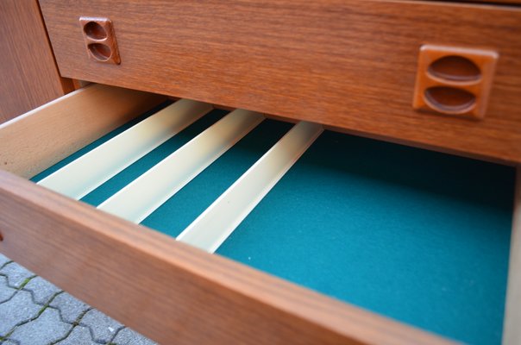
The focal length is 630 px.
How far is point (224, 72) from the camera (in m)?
1.355
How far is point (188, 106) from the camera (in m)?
1.739
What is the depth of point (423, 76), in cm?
116.7
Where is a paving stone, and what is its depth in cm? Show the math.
Position in the image: (69, 307)
Edge pixels: (53, 299), (82, 313)
Span in pixels = √((82 − 53)² + (313 − 299)²) = 32 px
Real span ≈ 10.0 cm
Depth = focal length × real span ÷ span in pixels = 630 × 10.0 ÷ 32 = 196.9 cm
